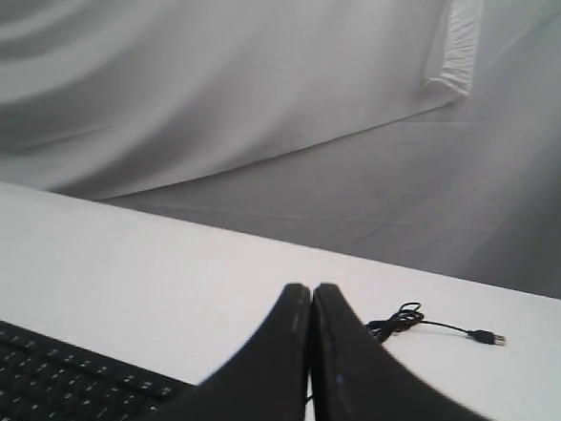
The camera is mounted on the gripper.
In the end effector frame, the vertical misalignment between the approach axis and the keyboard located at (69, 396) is 20.0 centimeters down.
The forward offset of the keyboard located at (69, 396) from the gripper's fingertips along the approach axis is 20.7 centimeters.
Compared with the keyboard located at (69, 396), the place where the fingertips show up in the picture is higher.
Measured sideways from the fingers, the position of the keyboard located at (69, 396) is 18.9 centimeters left.
